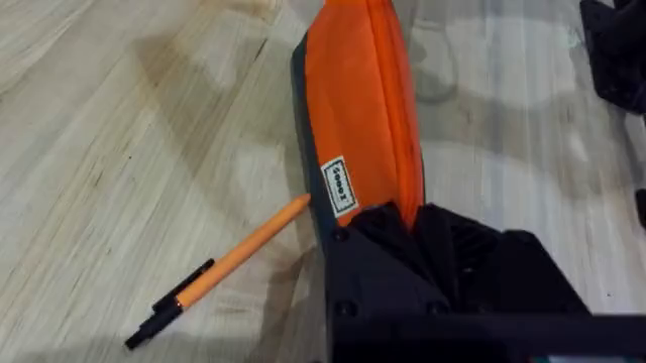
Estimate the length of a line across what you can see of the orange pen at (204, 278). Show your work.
Actual span ≈ 14.5 cm
Edge pixels: (125, 343), (309, 193)
Span in pixels = √((309 - 125)² + (343 - 193)²) = 237 px
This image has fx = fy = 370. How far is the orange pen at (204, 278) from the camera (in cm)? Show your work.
Distance = focal length × actual span / span in pixels = 370 × 14.5 / 237 = 22.6 cm
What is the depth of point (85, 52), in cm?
27.9
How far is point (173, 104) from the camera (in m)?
0.280
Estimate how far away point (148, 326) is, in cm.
20.8
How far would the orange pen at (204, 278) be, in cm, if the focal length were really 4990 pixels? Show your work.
Distance = focal length × actual span / span in pixels = 4990 × 14.5 / 237 = 305.3 cm
